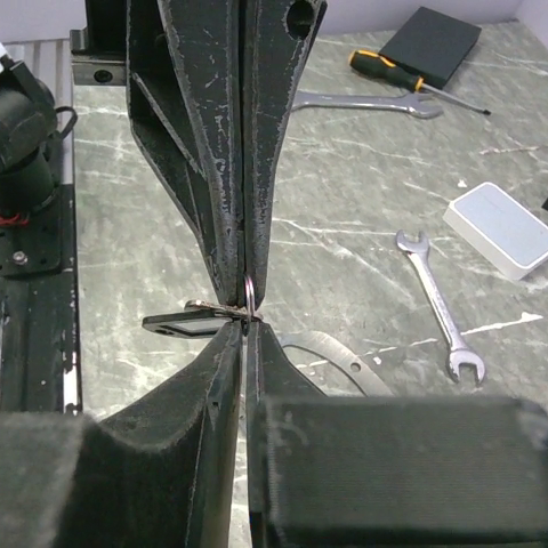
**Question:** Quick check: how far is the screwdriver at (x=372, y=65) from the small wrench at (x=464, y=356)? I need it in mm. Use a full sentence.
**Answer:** The vector from the screwdriver at (x=372, y=65) to the small wrench at (x=464, y=356) has a length of 419 millimetres.

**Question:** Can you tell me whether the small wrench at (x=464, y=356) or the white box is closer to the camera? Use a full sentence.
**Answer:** Of the small wrench at (x=464, y=356) and the white box, the one in front from the camera's view is the small wrench.

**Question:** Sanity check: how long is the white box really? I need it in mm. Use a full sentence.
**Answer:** End to end, the white box spans about 104 millimetres.

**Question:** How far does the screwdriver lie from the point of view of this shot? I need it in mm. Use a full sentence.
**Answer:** The z-distance from the camera to the screwdriver is 666 millimetres.

